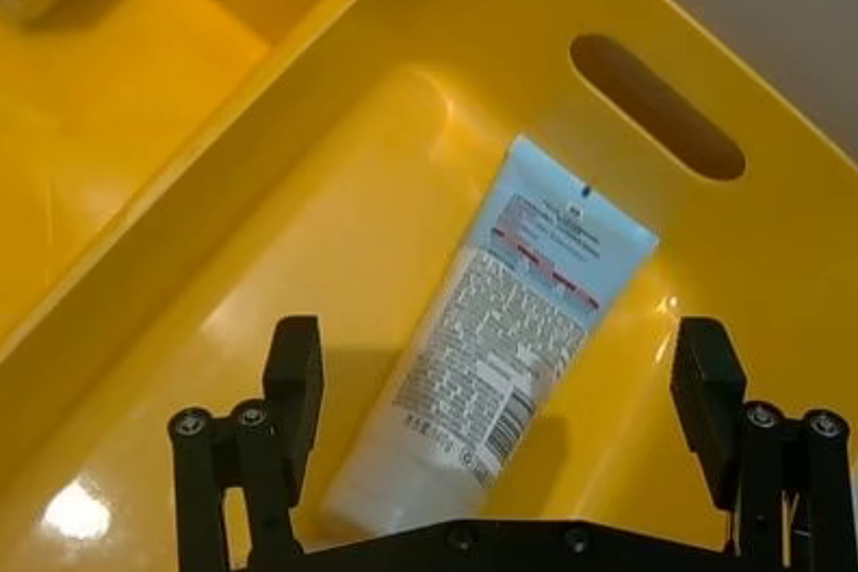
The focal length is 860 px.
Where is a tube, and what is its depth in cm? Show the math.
Position in the image: (547, 256)
Edges: (419, 328), (547, 396)
Apparent size = sqrt((547 - 419)**2 + (396 - 328)**2) = 145 px
Physical size ~ 5.9 cm
Depth = focal length * physical size / apparent size = 860 * 5.9 / 145 = 35.0 cm
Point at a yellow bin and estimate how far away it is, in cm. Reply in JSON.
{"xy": [7, 564], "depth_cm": 27.7}
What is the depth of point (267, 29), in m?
0.34
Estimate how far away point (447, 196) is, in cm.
36.6
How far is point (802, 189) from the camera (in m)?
0.30
